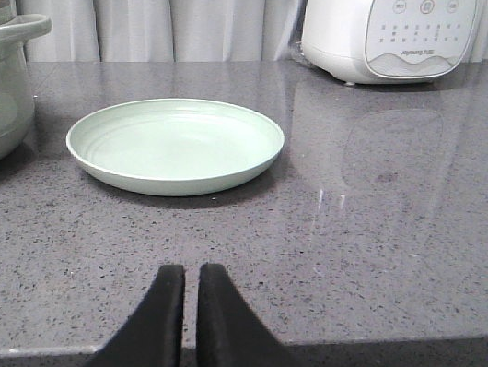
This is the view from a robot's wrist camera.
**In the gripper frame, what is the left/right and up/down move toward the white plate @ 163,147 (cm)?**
Move the gripper 2.5 centimetres to the left and 5.5 centimetres down.

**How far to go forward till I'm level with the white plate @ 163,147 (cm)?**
Roughly 33.0 centimetres ahead of the tips.

